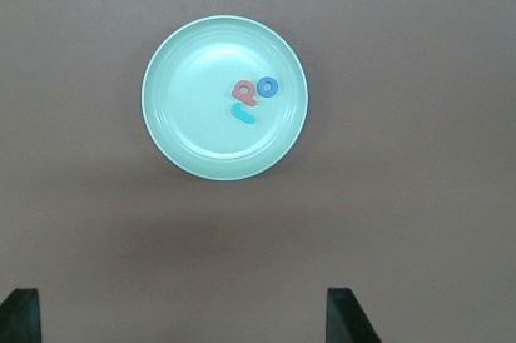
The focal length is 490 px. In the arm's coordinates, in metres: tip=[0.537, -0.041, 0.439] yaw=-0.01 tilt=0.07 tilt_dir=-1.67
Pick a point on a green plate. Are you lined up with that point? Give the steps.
Green plate: pixel (224, 132)
Where the gripper would land: (209, 111)
Error right in the picture ≈ 0.018 m
Error up in the picture ≈ -0.027 m
Picture right, in the arm's axes = (cos(yaw), sin(yaw)) = (cos(-0.01), sin(-0.01)) = (1.000, -0.010)
Picture up, in the arm's axes = (-sin(yaw), cos(yaw)) = (0.010, 1.000)
Move = error right · picture right + error up · picture up = 0.018 · (1.000, -0.010) + (-0.027) · (0.010, 1.000) = (0.018, -0.027) m
Goal = tip + move = (0.537, -0.041) + (0.018, -0.027) = (0.555, -0.068) m
Length of the move = √(0.018² + (-0.027)²) = 0.032 m
Lined up (within 0.02 m)? 0.032 ≥ 0.02, so no
